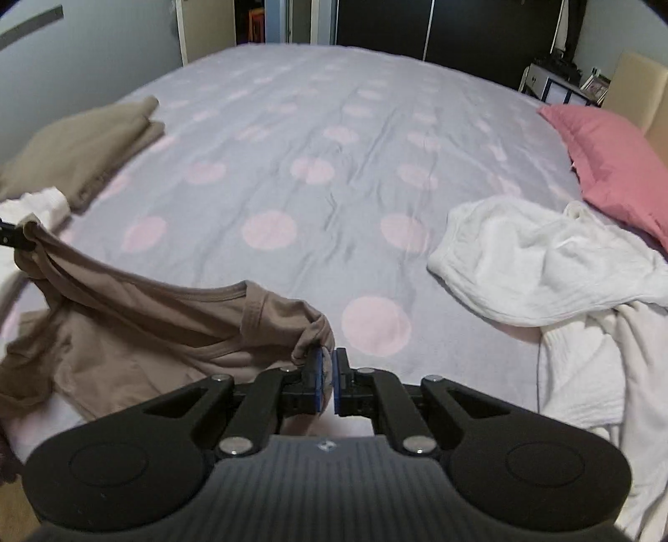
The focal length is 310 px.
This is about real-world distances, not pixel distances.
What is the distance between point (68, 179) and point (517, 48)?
96.37 inches

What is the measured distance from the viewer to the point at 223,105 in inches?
25.95

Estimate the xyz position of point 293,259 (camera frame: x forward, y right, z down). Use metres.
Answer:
(0.361, -0.041, -0.026)

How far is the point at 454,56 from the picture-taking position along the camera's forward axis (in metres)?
1.66

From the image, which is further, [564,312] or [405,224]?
[405,224]

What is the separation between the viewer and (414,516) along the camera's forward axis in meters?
0.04

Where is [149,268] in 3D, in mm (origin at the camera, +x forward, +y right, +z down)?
(341, -219, -17)

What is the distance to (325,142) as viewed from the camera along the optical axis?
0.54 metres

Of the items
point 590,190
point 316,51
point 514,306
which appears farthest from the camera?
point 316,51

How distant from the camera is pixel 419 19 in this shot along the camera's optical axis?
154.8 centimetres

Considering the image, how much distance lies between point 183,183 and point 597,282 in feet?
1.92

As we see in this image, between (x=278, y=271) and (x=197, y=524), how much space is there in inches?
12.60

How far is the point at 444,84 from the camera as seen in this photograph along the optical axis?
914 mm

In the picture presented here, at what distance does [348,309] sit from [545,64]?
2140 millimetres

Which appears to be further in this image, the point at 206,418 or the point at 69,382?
the point at 69,382

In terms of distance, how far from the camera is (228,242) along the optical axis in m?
0.37

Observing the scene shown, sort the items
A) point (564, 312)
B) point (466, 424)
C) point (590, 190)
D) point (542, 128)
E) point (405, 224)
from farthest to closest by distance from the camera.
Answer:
point (542, 128)
point (590, 190)
point (405, 224)
point (564, 312)
point (466, 424)

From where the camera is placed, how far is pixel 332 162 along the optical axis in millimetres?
496

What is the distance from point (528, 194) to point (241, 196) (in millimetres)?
518

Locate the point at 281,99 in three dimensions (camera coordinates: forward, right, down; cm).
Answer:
(68.2, -11.9, -45.3)

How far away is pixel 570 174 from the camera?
1.962 ft

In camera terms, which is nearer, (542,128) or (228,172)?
(228,172)

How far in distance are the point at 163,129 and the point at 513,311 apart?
2.314 feet
